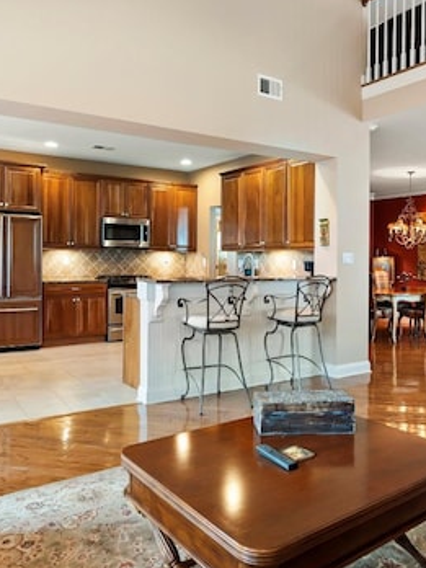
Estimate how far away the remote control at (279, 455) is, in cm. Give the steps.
Edge pixels: (256, 445), (295, 468)
True size parallel to the image plane ≈ 16.5 cm
Apparent size = √((295 − 256)² + (468 − 445)²) = 45 px
Focal length ≈ 490 px
Distance = focal length × true size / apparent size = 490 × 16.5 / 45 = 179.7 cm
